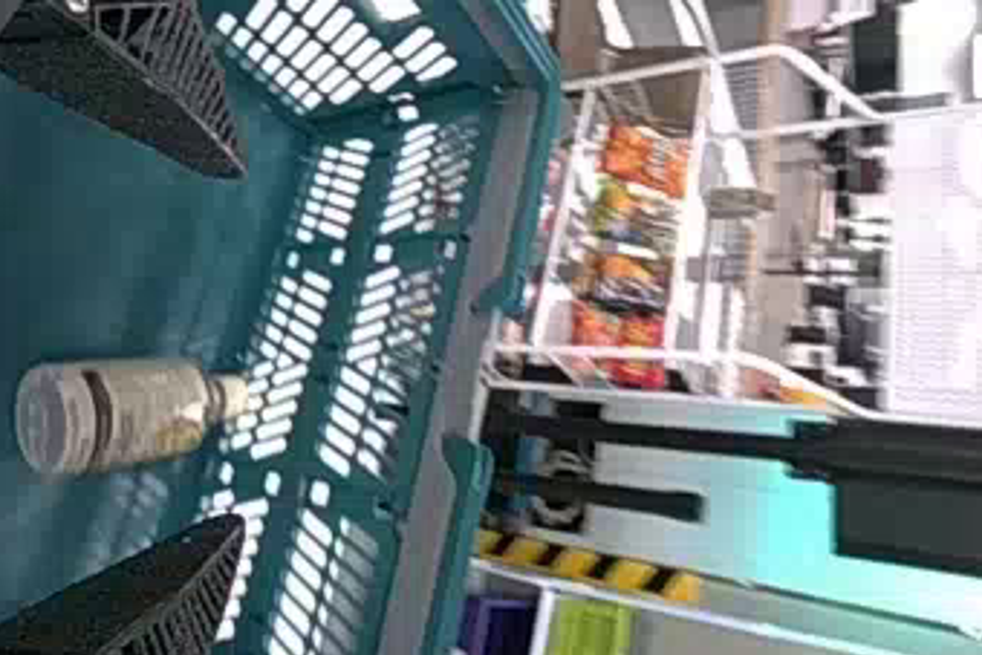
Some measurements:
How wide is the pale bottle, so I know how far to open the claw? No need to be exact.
~64 millimetres.
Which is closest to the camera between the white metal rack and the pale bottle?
The pale bottle.
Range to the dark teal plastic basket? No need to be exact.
~410 millimetres.
